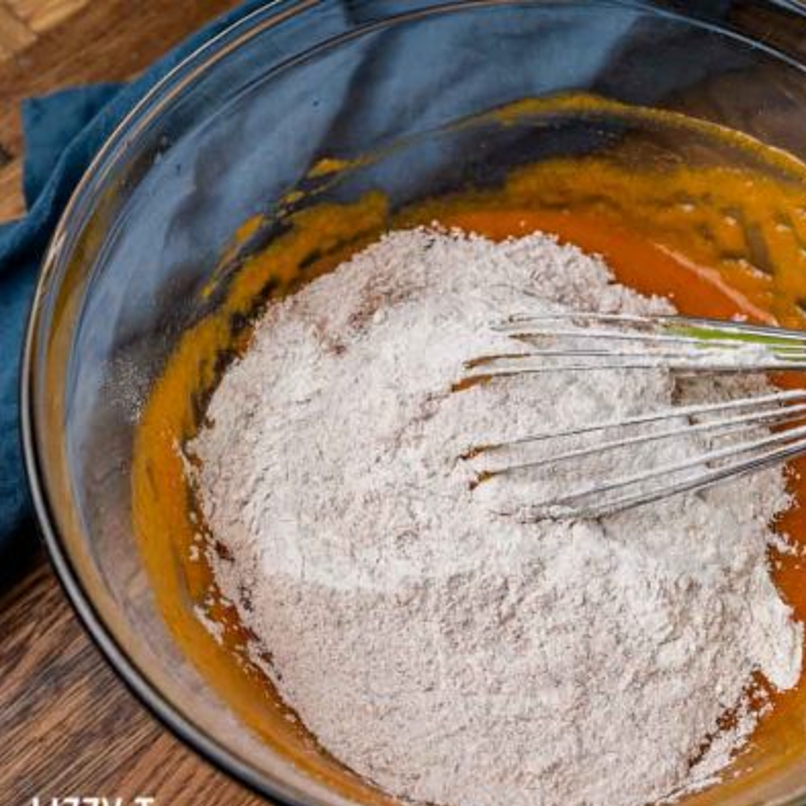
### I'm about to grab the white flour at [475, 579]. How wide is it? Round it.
The white flour at [475, 579]: about 14 centimeters.

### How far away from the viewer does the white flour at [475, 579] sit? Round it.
I'd estimate 56 centimeters.

